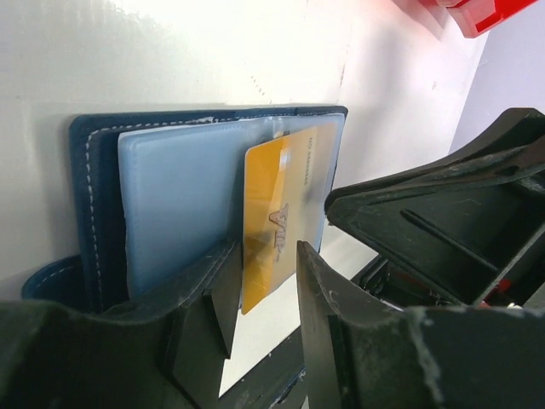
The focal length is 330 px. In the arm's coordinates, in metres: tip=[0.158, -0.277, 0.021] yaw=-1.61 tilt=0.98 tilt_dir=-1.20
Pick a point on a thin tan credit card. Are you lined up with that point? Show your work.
Thin tan credit card: at (288, 166)
Going straight down, the gripper lands at: (256, 239)
Offset right in the image ≈ 0.024 m
Offset up in the image ≈ 0.027 m
Image right, in the arm's axes = (cos(yaw), sin(yaw)) = (cos(-1.61), sin(-1.61)) = (-0.039, -0.999)
Image up, in the arm's axes = (-sin(yaw), cos(yaw)) = (0.999, -0.039)
Move = offset right × image right + offset up × image up = 0.024 × (-0.039, -0.999) + 0.027 × (0.999, -0.039) = (0.026, -0.025) m
Target = tip + move = (0.158, -0.277) + (0.026, -0.025) = (0.184, -0.302) m
Length of the move = √(0.026² + (-0.025)²) = 0.036 m
Lined up (within 0.02 m)? 0.036 ≥ 0.02, so no
